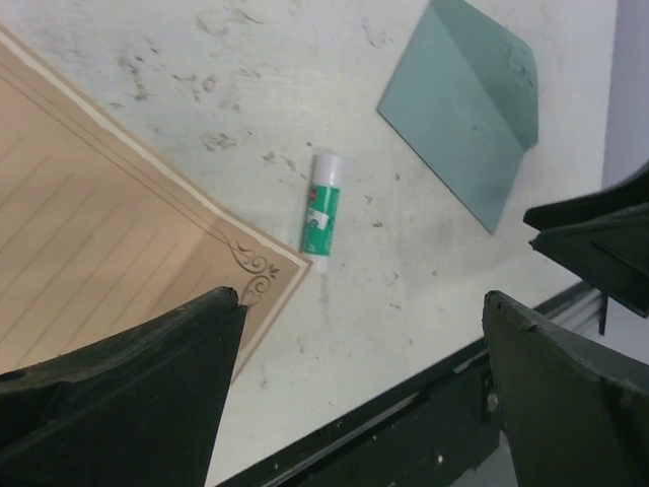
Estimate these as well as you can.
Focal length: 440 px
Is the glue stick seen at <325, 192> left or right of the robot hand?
left
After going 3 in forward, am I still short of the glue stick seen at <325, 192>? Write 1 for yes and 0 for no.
1
